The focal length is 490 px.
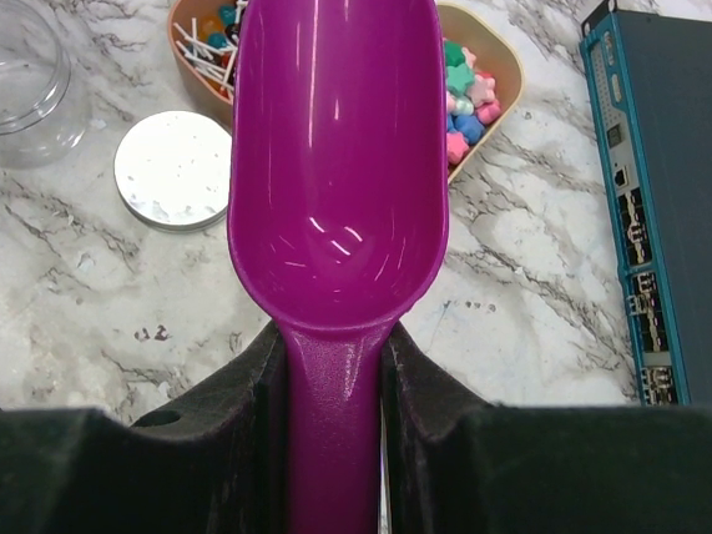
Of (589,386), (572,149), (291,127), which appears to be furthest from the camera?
(572,149)

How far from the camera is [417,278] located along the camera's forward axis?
12.6 cm

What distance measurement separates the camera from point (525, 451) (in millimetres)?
32

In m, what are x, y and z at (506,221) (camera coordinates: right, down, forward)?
(0.118, -0.036, 0.379)

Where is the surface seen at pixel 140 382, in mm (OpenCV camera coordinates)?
(-134, 72, 306)

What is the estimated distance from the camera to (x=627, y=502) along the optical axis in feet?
0.10

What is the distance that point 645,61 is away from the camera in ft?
1.26

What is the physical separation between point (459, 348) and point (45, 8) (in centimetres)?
38.1

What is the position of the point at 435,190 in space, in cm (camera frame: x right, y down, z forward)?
(2.2, -2.1, 13.4)

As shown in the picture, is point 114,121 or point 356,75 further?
point 114,121

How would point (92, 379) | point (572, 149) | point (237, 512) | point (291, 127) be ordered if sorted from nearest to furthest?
1. point (237, 512)
2. point (291, 127)
3. point (92, 379)
4. point (572, 149)

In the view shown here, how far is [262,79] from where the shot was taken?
0.459 ft

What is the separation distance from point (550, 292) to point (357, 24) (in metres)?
0.29

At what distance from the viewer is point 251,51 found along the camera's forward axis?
0.449 feet

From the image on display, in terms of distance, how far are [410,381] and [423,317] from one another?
0.864 feet

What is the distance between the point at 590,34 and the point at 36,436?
49.2 centimetres

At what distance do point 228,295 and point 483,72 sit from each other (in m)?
0.26

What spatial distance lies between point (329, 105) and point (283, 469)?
4.03 inches

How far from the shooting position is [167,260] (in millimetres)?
324

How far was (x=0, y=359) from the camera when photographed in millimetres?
293

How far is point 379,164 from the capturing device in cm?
14.6

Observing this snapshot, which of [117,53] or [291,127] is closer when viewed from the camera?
[291,127]

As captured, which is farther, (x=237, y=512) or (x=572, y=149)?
(x=572, y=149)
